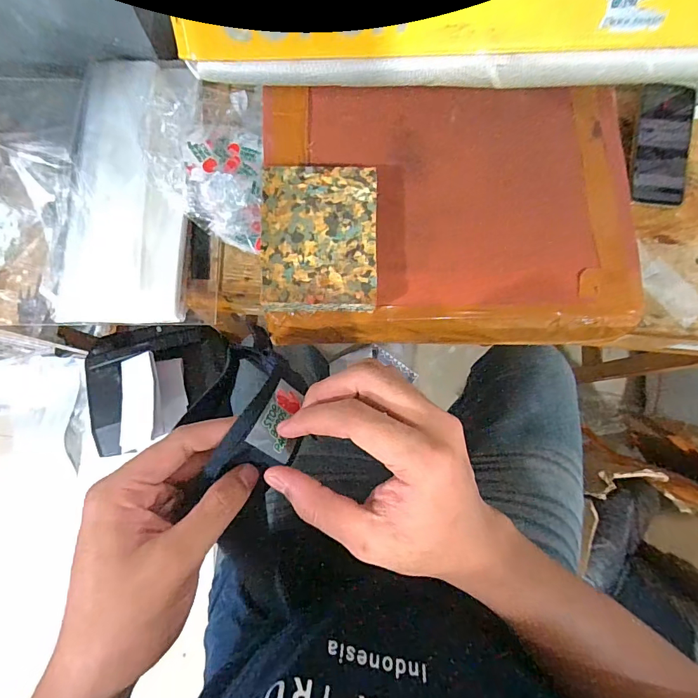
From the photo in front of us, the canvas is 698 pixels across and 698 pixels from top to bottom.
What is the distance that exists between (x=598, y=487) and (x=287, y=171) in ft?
2.607

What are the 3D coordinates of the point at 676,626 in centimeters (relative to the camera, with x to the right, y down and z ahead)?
(64.3, 54.5, 82.1)

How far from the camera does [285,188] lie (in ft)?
1.303

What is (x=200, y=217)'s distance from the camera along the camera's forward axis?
0.520 m

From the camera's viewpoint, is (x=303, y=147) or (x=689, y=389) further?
(x=689, y=389)

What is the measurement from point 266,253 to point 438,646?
33.6cm

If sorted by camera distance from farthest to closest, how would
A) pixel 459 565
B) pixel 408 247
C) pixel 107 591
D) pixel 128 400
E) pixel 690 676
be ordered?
pixel 128 400
pixel 408 247
pixel 690 676
pixel 459 565
pixel 107 591

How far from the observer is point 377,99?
453mm

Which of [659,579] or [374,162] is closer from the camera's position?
[374,162]

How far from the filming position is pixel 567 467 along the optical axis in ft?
1.662

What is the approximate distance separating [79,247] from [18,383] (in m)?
0.931

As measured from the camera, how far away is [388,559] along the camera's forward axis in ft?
0.745

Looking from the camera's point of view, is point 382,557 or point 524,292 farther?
point 524,292

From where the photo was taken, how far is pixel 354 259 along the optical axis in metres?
0.388

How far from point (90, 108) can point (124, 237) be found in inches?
7.57

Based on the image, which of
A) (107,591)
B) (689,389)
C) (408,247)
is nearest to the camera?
(107,591)

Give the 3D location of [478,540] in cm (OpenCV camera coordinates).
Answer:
(7.7, 11.4, 24.9)

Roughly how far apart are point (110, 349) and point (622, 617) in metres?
0.856

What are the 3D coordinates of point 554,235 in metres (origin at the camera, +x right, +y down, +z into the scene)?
(0.213, -0.118, 0.433)

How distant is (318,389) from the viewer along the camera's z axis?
25.7cm

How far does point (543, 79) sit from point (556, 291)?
0.285 meters

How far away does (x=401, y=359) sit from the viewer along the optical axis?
1.282m

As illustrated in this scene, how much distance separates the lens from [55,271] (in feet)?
1.705
